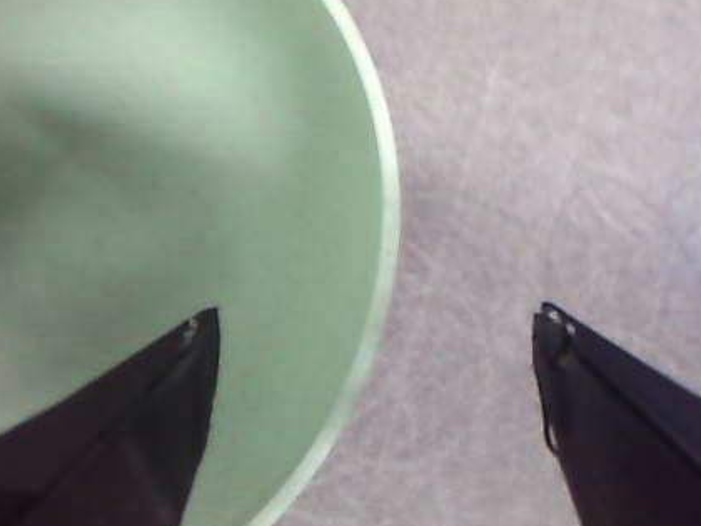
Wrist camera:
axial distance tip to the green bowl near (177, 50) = 4.7 in
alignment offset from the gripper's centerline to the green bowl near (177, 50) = 2.4 in to the left; 1.1 in up
